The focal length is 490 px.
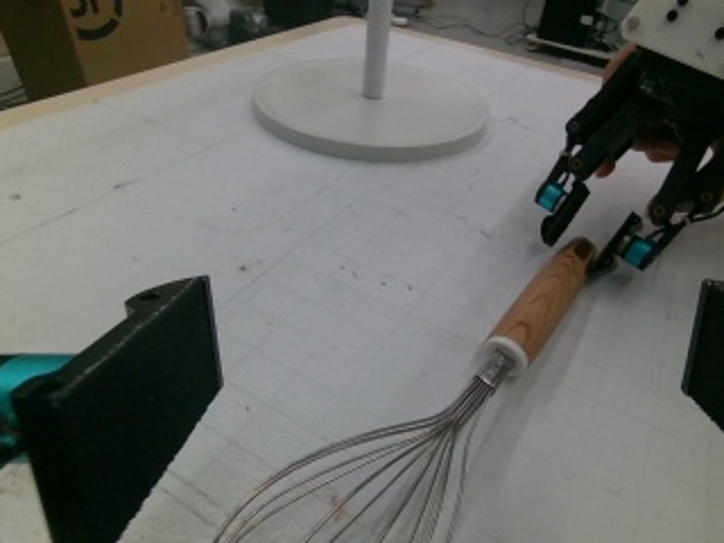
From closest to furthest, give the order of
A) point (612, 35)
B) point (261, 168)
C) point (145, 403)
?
point (145, 403) < point (261, 168) < point (612, 35)

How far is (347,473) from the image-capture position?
0.181m

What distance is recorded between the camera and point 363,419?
0.199m

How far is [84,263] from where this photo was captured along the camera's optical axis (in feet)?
0.868

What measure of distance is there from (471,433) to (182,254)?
0.179m

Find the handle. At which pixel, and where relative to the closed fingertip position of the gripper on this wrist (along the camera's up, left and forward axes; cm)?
(539, 304), offset (-0.8, -6.7, 11.8)

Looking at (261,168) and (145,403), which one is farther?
(261,168)

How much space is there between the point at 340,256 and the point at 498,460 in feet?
0.459

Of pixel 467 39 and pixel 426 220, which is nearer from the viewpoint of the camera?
pixel 426 220

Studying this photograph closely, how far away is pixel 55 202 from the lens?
0.306 meters

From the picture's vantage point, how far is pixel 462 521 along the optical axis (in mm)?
169

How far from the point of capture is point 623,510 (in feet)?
0.567

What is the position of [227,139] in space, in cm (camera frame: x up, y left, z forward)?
(10.1, 10.2, 38.5)

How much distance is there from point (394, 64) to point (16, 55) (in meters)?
1.678

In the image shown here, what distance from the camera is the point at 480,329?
0.791ft

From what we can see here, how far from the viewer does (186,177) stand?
1.103 feet

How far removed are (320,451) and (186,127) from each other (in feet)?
0.987

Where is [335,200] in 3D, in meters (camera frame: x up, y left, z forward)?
(0.047, 0.016, 0.326)
